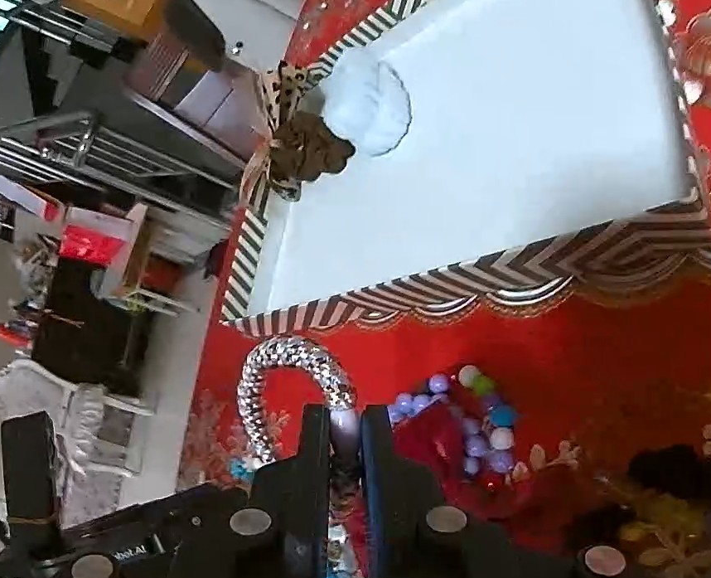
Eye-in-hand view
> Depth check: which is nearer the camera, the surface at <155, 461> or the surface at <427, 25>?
surface at <427, 25>
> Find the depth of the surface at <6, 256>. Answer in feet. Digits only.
11.3
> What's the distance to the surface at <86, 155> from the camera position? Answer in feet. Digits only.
6.1
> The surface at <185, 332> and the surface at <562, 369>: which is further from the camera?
surface at <185, 332>
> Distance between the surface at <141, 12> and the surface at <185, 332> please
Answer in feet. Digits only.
6.6
